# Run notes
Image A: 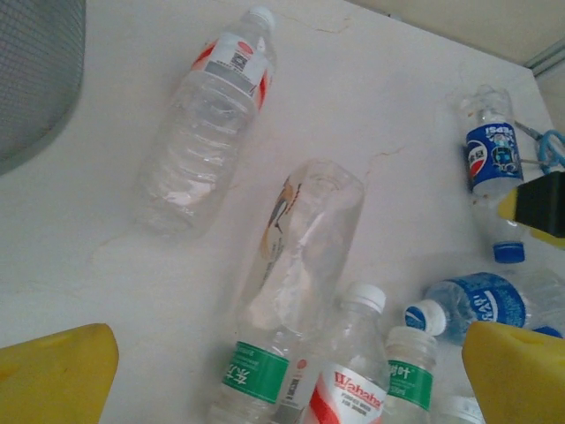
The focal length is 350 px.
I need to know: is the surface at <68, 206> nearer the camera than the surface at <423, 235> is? Yes.
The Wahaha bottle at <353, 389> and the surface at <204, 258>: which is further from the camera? surface at <204, 258>
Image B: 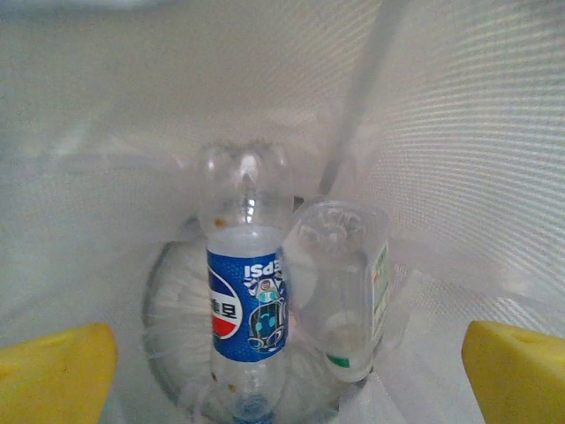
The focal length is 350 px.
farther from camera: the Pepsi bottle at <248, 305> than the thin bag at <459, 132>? Yes.
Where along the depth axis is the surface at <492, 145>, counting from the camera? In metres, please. 0.135
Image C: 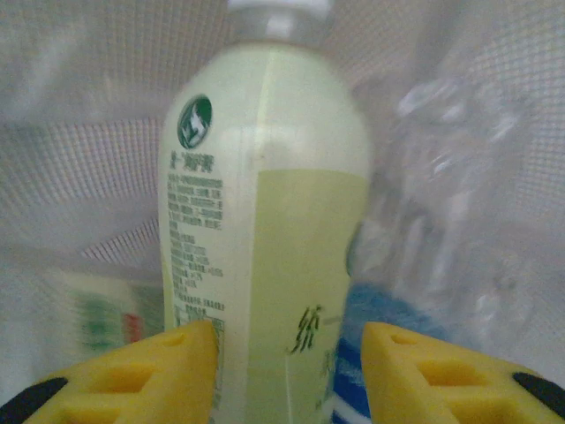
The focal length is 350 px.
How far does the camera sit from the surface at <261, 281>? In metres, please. 0.088
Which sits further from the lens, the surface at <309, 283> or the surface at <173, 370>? surface at <309, 283>
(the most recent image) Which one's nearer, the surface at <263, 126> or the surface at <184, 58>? surface at <263, 126>
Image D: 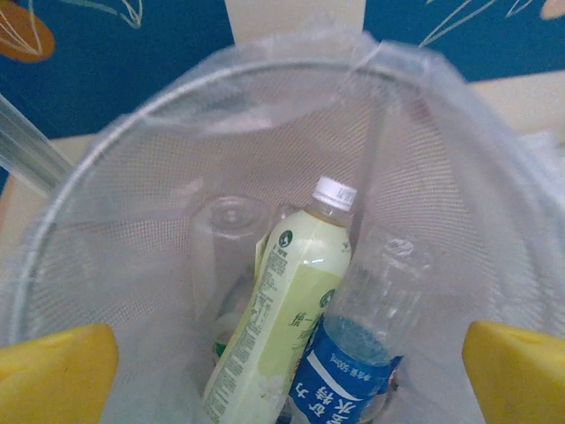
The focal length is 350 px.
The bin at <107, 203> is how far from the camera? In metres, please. 0.218
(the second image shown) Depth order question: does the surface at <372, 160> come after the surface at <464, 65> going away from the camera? Yes.
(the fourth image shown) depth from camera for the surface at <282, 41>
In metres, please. 0.233
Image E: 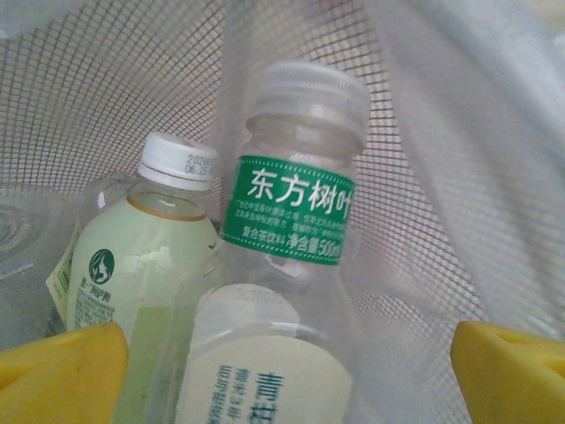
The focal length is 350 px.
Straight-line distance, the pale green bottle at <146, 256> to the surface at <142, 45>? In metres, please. 0.086
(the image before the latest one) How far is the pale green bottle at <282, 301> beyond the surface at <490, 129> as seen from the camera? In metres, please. 0.087
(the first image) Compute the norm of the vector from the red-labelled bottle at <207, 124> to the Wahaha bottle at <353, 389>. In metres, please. 0.200
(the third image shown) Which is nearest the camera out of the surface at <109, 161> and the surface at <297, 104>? surface at <297, 104>
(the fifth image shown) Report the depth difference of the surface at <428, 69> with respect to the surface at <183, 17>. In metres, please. -0.044
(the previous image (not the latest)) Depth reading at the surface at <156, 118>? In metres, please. 0.226
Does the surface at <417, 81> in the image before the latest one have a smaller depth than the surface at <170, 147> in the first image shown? Yes.
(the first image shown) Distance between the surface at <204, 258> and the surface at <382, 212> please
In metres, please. 0.199
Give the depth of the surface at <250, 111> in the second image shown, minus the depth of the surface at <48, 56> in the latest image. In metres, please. 0.049
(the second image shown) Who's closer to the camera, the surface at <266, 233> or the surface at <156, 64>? surface at <156, 64>
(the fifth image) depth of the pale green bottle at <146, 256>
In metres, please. 0.133
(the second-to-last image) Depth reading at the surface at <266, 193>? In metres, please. 0.327
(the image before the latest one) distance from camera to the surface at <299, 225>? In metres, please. 0.251
